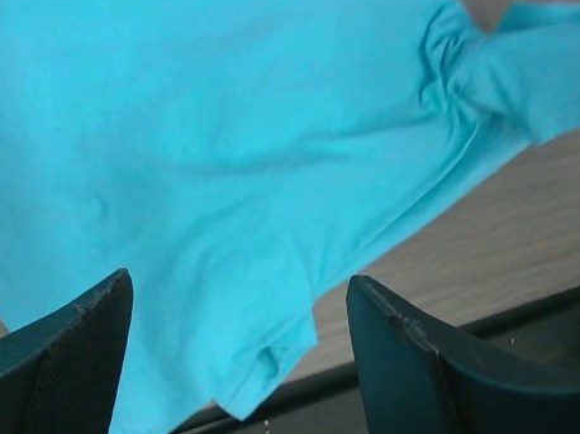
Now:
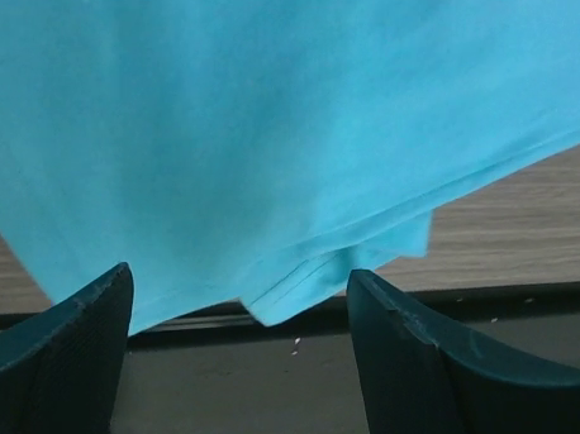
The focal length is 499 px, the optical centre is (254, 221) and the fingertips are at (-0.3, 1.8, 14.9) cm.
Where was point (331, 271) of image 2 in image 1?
[269, 369]
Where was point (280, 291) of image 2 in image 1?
[242, 391]
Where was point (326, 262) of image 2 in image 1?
[263, 364]
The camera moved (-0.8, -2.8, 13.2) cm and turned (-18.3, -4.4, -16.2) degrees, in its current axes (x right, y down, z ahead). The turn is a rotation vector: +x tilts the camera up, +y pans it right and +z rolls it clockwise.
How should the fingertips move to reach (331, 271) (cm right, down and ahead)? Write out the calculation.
In image 1: (269, 369)
Lens distortion: small
Corrected for the turn = (269, 369) rotated by (18.3, 4.4, 16.2) degrees = (288, 211)
Parallax in y = 211 - 271 = -60 px
Pixels from centre = 211 - 221 = -10 px
Depth = (focal length * move down - pixels from centre * move ahead) / parallax = (499 * (-2.8) - (-10) * 13.2) / (-60) = (-1397.2 - (-132)) / (-60) = -1265.2 / (-60) = 21.1 cm
Right of the camera = (x - centre x) * depth / focal length = (331 - 254) * 21.1 / 499 = 3.3 cm
Down from the camera = (y - centre y) * depth / focal length = (271 - 221) * 21.1 / 499 = 2.1 cm
From the fingertips = (right, down, depth) - fingertips = (3.3, 2.1, 21.1) - (-0.3, 1.8, 14.9) = (3.6, 0.3, 6.2) cm
Between the fingers? no
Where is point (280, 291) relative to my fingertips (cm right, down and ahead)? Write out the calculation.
In image 1: (242, 391)
Lens distortion: small
Corrected for the turn = (242, 391) rotated by (18.3, 4.4, 16.2) degrees = (257, 223)
Parallax in y = 223 - 291 = -68 px
Pixels from centre = 223 - 221 = 2 px
Depth = (focal length * move down - pixels from centre * move ahead) / parallax = (499 * (-2.8) - 2 * 13.2) / (-68) = (-1397.2 - 26.4) / (-68) = -1423.6 / (-68) = 20.9 cm
Right of the camera = (x - centre x) * depth / focal length = (280 - 254) * 20.9 / 499 = 1.1 cm
Down from the camera = (y - centre y) * depth / focal length = (291 - 221) * 20.9 / 499 = 2.9 cm
From the fingertips = (right, down, depth) - fingertips = (1.1, 2.9, 20.9) - (-0.3, 1.8, 14.9) = (1.4, 1.1, 6.0) cm
Between the fingers? no
